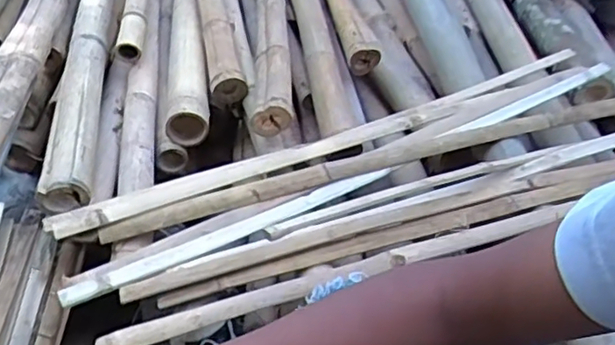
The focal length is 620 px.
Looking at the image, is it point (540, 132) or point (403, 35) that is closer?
point (540, 132)

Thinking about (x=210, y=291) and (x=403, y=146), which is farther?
(x=403, y=146)

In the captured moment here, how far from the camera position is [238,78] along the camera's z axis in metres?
1.09

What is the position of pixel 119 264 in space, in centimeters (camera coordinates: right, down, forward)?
(-24.4, 12.0, 80.2)

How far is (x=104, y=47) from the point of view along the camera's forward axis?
3.829 ft

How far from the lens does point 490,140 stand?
990 mm

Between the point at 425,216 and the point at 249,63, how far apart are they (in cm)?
50.2

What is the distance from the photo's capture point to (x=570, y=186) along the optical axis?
0.91m

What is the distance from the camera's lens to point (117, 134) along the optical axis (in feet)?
3.45

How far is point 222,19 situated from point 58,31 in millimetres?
312

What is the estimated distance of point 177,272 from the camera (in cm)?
79.2

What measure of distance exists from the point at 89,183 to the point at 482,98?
26.01 inches

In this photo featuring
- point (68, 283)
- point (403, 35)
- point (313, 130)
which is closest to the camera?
point (68, 283)

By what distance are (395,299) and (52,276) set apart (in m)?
0.66

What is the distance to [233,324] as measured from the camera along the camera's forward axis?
2.654ft

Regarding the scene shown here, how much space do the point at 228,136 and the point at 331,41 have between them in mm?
290

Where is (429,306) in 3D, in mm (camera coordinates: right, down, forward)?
(77, 84, 388)

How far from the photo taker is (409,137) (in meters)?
0.99

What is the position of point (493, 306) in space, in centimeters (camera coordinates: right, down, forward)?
(11.6, 8.4, 38.5)

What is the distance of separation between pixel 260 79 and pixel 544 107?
48.1 centimetres

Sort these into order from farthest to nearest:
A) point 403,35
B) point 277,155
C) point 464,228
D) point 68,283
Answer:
1. point 403,35
2. point 277,155
3. point 464,228
4. point 68,283

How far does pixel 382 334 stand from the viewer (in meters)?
0.38

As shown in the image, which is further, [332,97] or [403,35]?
[403,35]
